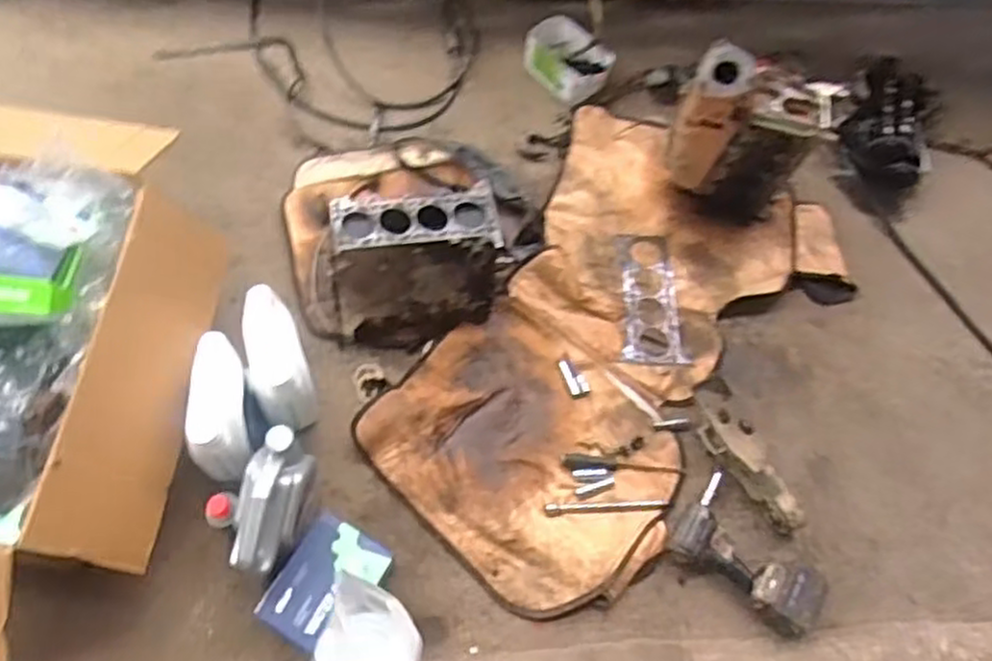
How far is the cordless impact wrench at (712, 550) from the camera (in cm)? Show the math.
Opposite edges: (687, 503), (809, 632)
Actual size parallel to the image plane ≈ 33.4 cm
Size in the image = √((809 − 687)² + (632 − 503)²) = 178 px
Focal length ≈ 740 px
Depth = focal length × actual size / size in the image = 740 × 33.4 / 178 = 138.9 cm
